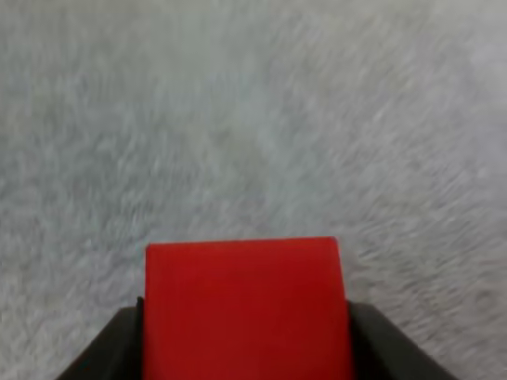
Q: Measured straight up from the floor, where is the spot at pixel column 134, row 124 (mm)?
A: 0 millimetres
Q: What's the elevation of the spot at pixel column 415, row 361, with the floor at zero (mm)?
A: 94 millimetres
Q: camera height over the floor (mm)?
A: 178 millimetres
